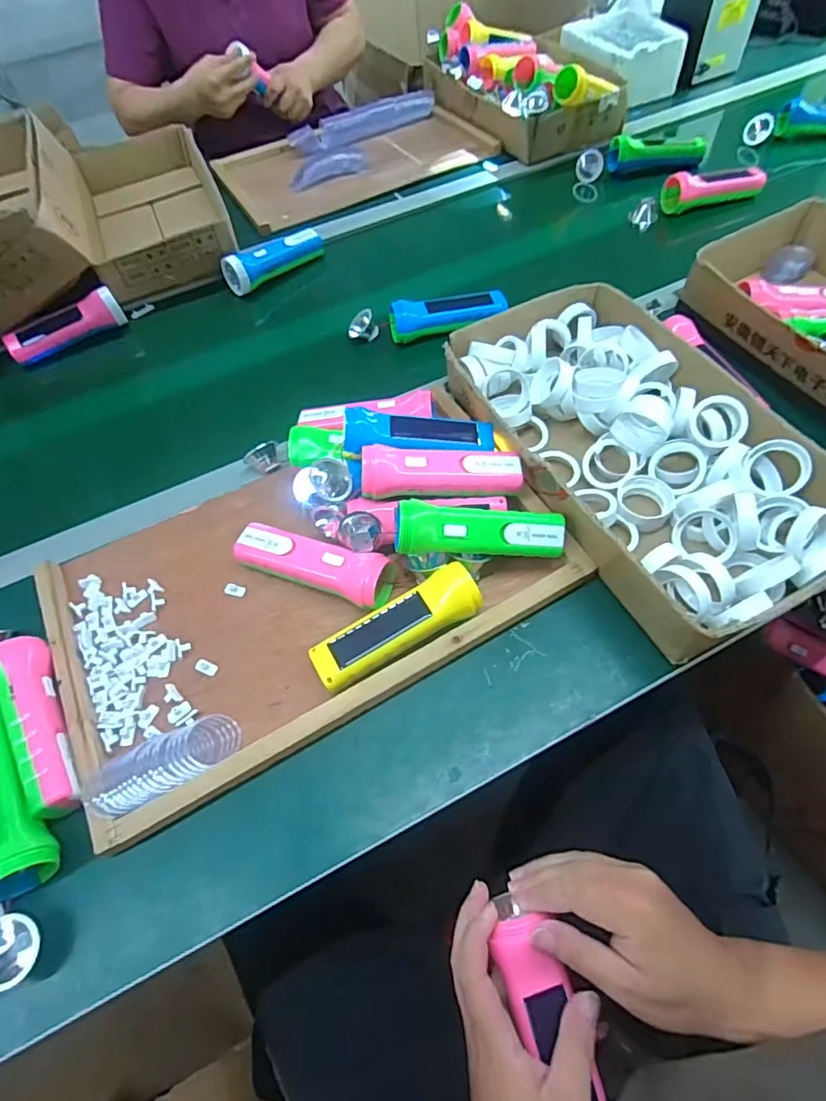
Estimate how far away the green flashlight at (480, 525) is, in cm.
49.6
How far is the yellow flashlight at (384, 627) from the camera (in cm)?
48.3
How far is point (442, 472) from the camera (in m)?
0.498
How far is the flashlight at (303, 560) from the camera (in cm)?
52.1
